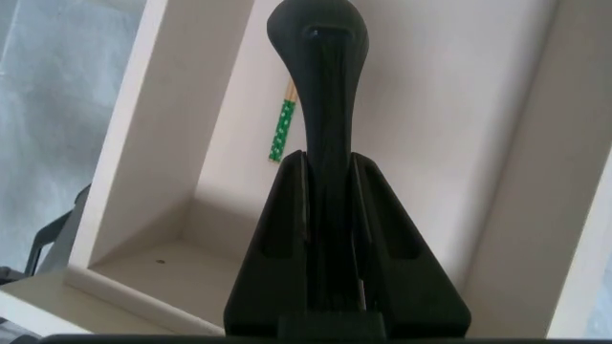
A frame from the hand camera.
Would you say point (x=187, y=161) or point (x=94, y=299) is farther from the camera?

Point (x=187, y=161).

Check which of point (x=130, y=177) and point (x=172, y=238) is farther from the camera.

Point (x=172, y=238).

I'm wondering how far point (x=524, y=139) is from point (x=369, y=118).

160 millimetres.

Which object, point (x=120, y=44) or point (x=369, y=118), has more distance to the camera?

Point (x=120, y=44).

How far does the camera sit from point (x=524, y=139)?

320 millimetres.

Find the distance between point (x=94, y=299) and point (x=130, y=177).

102 millimetres.

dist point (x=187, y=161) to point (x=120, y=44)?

788 millimetres.

